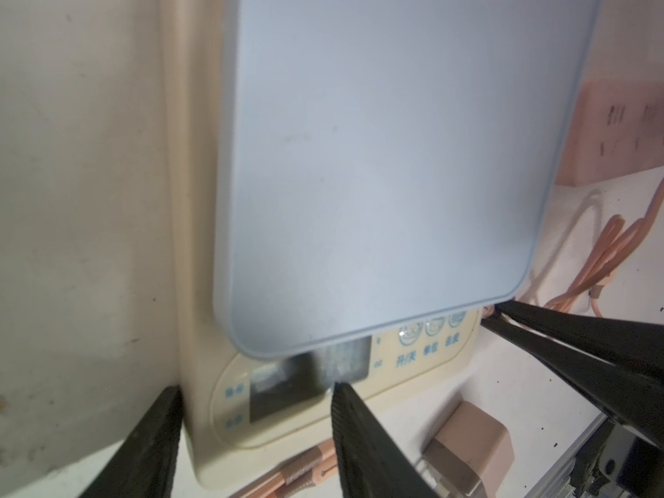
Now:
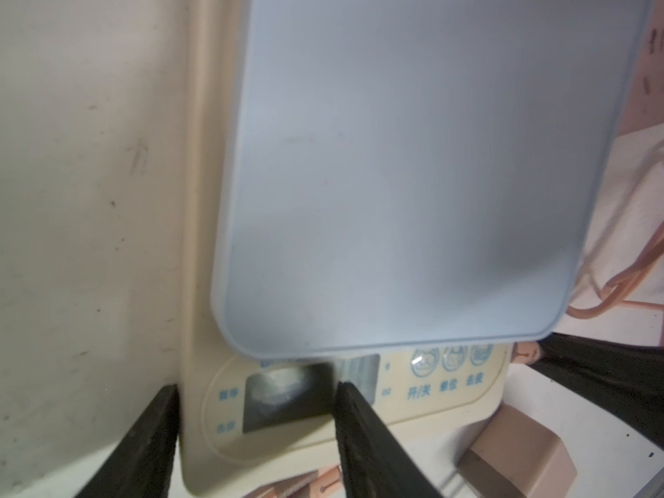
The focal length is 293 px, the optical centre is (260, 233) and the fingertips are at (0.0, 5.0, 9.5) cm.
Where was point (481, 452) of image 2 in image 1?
[444, 441]
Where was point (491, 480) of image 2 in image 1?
[452, 465]
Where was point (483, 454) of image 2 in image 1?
[446, 443]
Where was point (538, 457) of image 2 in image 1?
[490, 445]
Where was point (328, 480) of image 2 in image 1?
[327, 465]
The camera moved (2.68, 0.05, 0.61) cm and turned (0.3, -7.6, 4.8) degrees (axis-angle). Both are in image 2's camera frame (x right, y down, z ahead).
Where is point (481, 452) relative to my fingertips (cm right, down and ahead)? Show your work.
In image 1: (444, 441)
Lens distortion: small
Corrected for the turn = (444, 441) rotated by (-0.3, 7.6, -4.8) degrees = (524, 446)
Disparity in x = 524 - 481 = 43 px
Pixels from centre = 524 - 260 = 264 px
Depth = (focal length * move right - pixels from centre * move ahead) / disparity = (293 * 2.68 - 264 * 0.61) / 43 = (785.24 - 161.04) / 43 = 624.2 / 43 = 14.5 cm
Right of the camera: about 11.0 cm
Down from the camera: about 10.2 cm
From the fingertips = (right, down, depth) - fingertips = (11.0, 10.2, 14.5) - (0.0, 5.0, 9.5) = (11.0, 5.2, 5.0) cm
Between the fingers? no
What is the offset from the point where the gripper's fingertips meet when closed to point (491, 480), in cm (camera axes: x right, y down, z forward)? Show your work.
In image 1: (452, 465)
Lens distortion: small
Corrected for the turn = (452, 465) rotated by (-0.3, 7.6, -4.8) degrees = (536, 473)
Disparity in x = 536 - 491 = 45 px
Pixels from centre = 536 - 260 = 276 px
Depth = (focal length * move right - pixels from centre * move ahead) / disparity = (293 * 2.68 - 276 * 0.61) / 45 = (785.24 - 168.36) / 45 = 616.88 / 45 = 13.7 cm
Right of the camera: about 10.9 cm
Down from the camera: about 10.8 cm
From the fingertips = (right, down, depth) - fingertips = (10.9, 10.8, 13.7) - (0.0, 5.0, 9.5) = (10.9, 5.8, 4.2) cm
Between the fingers? no
